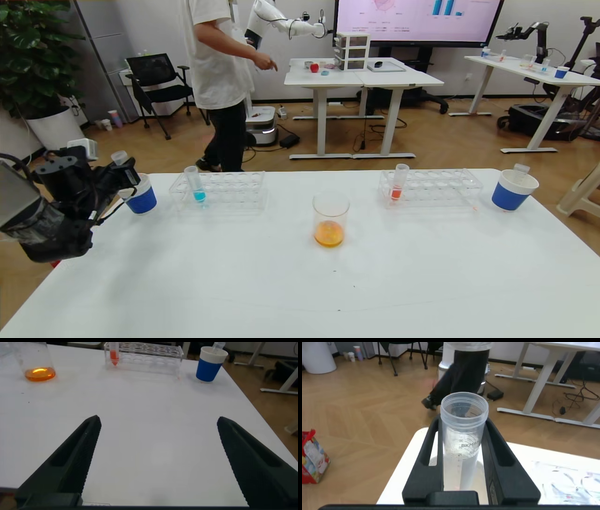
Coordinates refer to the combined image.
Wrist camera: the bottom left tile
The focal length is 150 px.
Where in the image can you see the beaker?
(35,361)

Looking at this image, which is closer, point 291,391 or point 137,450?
point 137,450

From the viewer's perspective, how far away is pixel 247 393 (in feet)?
6.460

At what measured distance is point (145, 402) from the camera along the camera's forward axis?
37.9 cm

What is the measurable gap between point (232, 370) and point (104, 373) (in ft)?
8.727

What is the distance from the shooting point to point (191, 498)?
22.1 cm

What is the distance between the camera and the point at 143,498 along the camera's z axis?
21.4cm

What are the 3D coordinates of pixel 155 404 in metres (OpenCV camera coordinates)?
(0.019, -0.058, 0.379)

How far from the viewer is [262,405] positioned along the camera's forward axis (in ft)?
5.859

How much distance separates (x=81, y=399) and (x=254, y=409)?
0.449 meters

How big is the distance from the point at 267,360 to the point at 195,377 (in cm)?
365.1

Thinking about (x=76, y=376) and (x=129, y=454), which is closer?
(x=129, y=454)

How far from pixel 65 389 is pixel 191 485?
1.227 feet

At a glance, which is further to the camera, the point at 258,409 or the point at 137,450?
the point at 258,409

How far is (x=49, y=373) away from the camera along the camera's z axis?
407 mm

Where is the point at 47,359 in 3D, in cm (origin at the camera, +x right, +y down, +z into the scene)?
(-25.9, -17.7, 38.7)

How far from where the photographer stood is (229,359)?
2.702m

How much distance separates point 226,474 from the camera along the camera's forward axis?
0.254 metres
